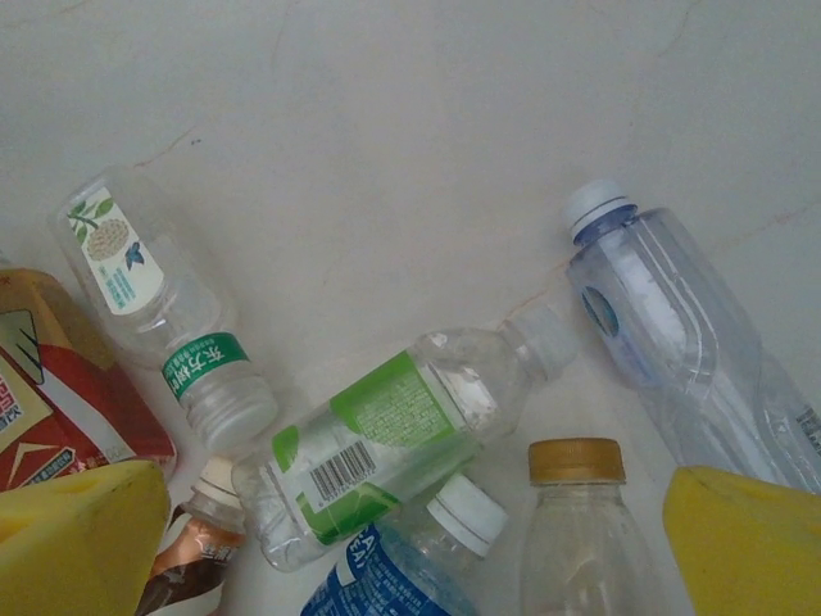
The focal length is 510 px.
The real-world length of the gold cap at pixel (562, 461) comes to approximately 3.8 centimeters.
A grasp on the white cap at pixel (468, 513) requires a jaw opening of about 2.0 centimeters.
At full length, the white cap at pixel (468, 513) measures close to 2.9 centimeters.
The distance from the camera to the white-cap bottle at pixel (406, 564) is 19.3 centimeters.
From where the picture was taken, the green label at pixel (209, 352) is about 24.5 centimeters away.
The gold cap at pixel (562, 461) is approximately 1.8 centimeters in width.
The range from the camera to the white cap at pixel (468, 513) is 20.4 centimeters.
